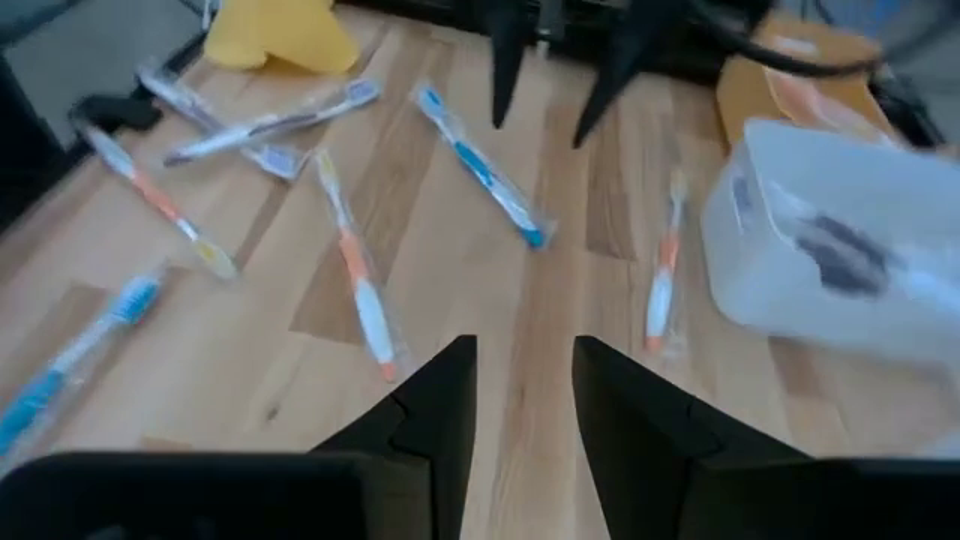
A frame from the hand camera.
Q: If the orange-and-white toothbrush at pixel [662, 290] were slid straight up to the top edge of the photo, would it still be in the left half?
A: No.
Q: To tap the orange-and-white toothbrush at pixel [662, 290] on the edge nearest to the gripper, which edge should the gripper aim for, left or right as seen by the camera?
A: Left.
